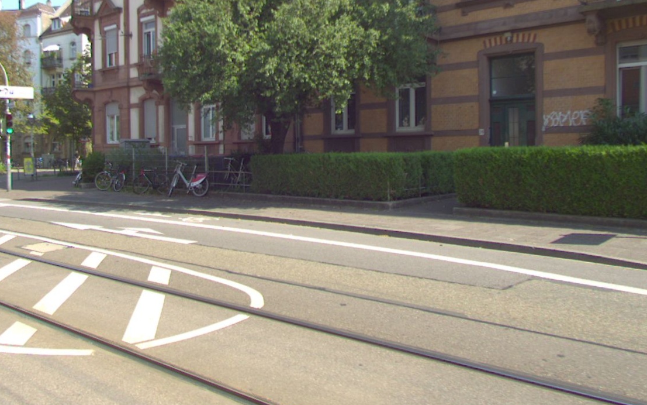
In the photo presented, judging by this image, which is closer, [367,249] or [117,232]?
[367,249]

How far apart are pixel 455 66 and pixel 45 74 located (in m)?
62.5

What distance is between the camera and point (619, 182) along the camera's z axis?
10196 mm

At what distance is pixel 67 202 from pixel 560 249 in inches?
604

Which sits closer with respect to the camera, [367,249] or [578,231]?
[367,249]

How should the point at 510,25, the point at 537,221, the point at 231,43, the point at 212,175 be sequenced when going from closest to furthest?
1. the point at 537,221
2. the point at 231,43
3. the point at 510,25
4. the point at 212,175

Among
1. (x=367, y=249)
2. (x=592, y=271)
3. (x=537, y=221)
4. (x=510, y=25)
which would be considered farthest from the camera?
(x=510, y=25)

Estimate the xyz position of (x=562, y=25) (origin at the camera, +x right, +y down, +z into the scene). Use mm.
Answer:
(6155, -4485, 15629)

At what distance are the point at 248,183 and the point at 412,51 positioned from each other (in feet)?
19.0

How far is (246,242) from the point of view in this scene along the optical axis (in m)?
9.98

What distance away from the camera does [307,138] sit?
20.9 meters

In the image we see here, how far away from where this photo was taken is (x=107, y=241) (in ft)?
34.0

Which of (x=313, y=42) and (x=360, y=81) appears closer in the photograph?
(x=313, y=42)

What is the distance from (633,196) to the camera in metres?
10.1

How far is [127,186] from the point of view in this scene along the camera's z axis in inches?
803

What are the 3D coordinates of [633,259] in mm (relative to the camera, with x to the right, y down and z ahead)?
(4000, 694, 8191)

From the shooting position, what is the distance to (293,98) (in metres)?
13.8

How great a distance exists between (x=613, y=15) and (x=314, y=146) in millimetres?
9777

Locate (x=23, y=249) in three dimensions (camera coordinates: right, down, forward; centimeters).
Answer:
(-499, 77, 929)

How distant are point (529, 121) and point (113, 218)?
11497mm

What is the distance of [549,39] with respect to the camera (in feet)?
52.2

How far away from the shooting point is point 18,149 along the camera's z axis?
69.1 meters

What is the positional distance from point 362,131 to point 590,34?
7.11m
